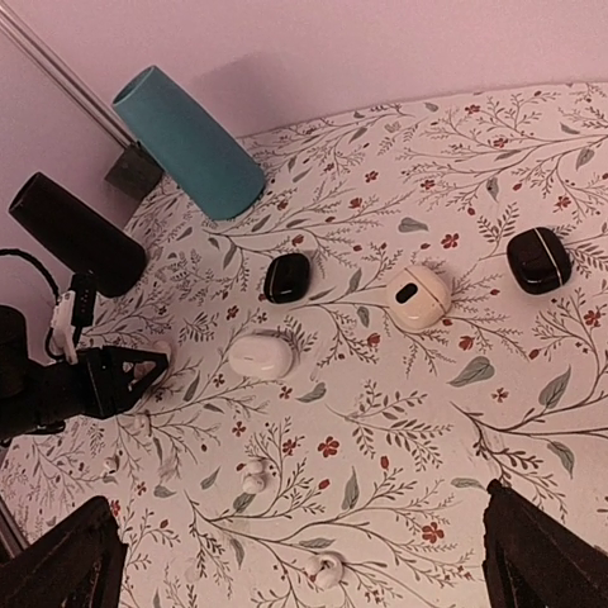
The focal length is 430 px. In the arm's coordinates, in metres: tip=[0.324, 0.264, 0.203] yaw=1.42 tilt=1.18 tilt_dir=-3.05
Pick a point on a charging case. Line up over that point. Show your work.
Charging case: at (418, 297)
Going straight down, the gripper lands at: (463, 552)
Gap right in the image ~ 0.006 m (measured in the arm's xy plane; from this camera angle, the point appears left of the landing spot)
Gap up in the image ~ 0.182 m
Image right, in the arm's axes = (cos(yaw), sin(yaw)) = (cos(1.42), sin(1.42)) = (0.150, 0.989)
Image up, in the arm's axes = (-sin(yaw), cos(yaw)) = (-0.989, 0.150)
Move = gap right * image right + gap up * image up = 0.006 * (0.150, 0.989) + 0.182 * (-0.989, 0.150) = (-0.179, 0.033) m
New position = tip + move = (0.324, 0.264) + (-0.179, 0.033) = (0.145, 0.297) m
Length of the move = sqrt((-0.179)**2 + 0.033**2) = 0.182 m
Already lined up (within 0.02 m)? 0.182 >= 0.02, so no
